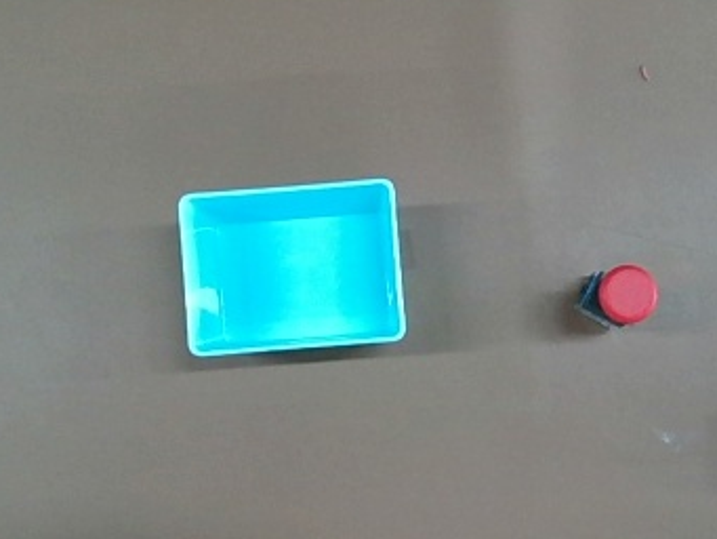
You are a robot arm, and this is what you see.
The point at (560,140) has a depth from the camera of 24.3 inches.
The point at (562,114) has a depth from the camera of 24.4 inches.
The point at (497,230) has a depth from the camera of 24.1 inches.
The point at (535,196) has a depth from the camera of 24.1 inches.
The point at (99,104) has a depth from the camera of 25.0 inches.
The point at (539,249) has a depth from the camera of 24.0 inches.
